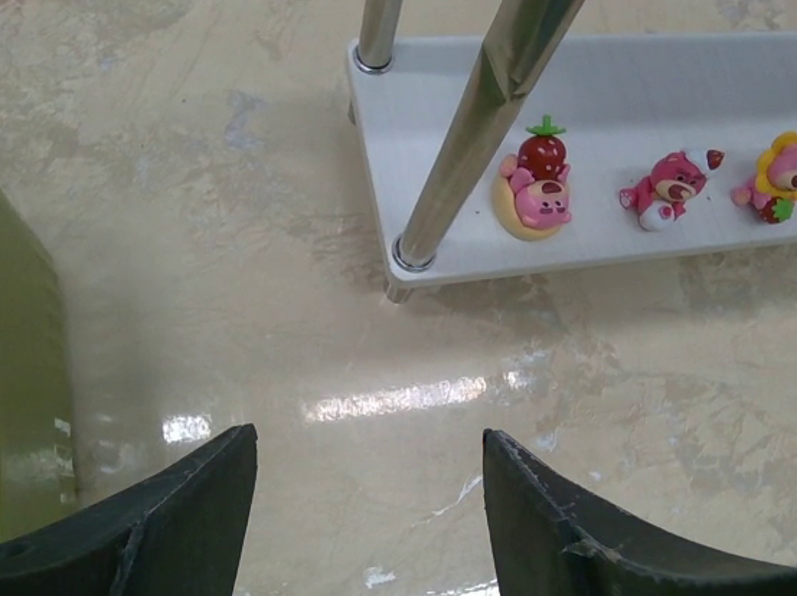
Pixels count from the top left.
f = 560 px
Q1. With 23 cm more along my pointing direction, would I still be short of the shelf leg located at [528, 29]? Yes or no?
A1. No.

Q2. Does the shelf leg located at [528, 29] lie left or right of the jaws?
A2. Right for the shelf leg located at [528, 29].

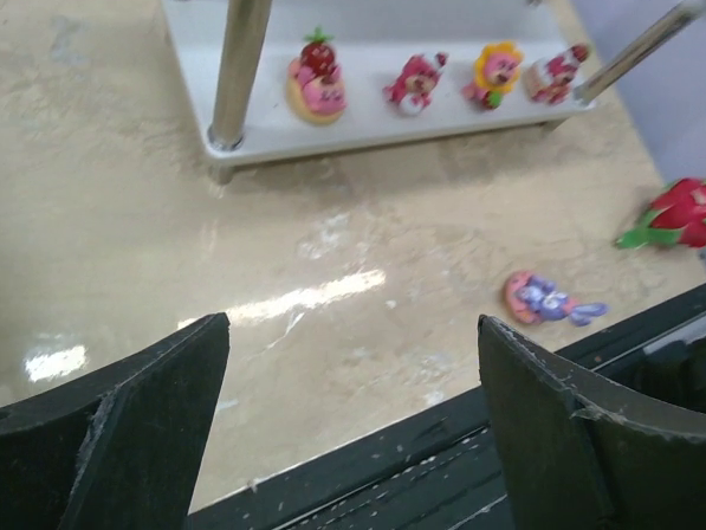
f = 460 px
Q3. With 39 cm more along my pointing direction, would I still be short of the shelf leg located at [248, 34]? Yes or no?
A3. No.

Q4. Does the shelf leg located at [248, 34] lie left or right of the jaws?
A4. Left for the shelf leg located at [248, 34].

